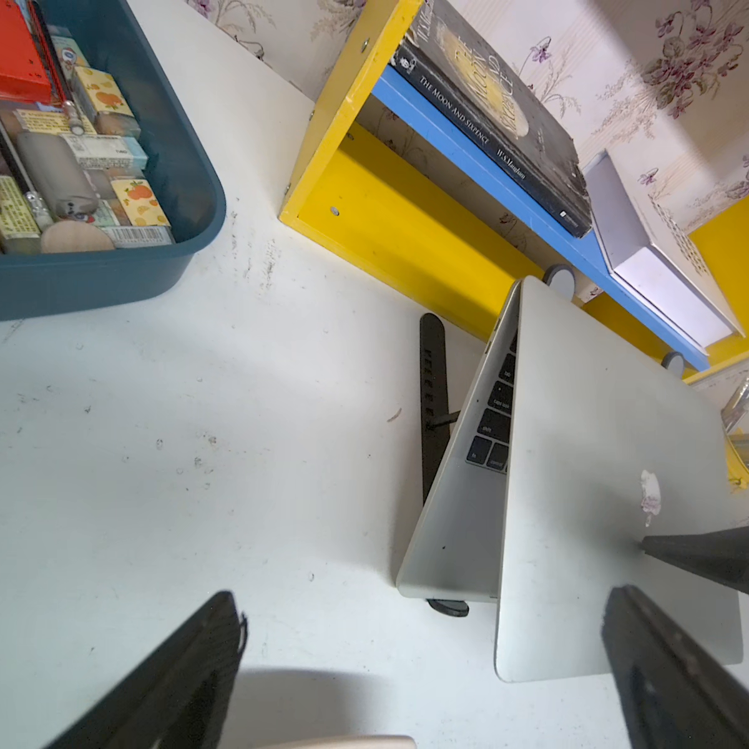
**How far is the white book located at x=650, y=253 laterally from where the fingertips are?
A. 21.3cm to the left
B. 21.3cm to the right**
B

**In the image, to point at the dark book located at x=446, y=60, up or down for the end effector?
A. down
B. up**
B

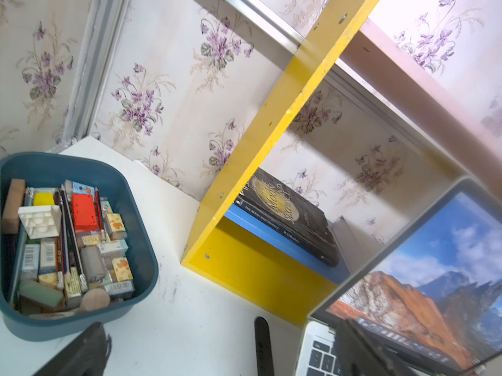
**How far is the black stand located at x=262, y=366 laterally from where the fingertips are?
A. 5.9cm to the left
B. 5.9cm to the right**
B

**In the image, to point at the black stand located at x=262, y=366, up or down for the end effector?
A. up
B. down**
B

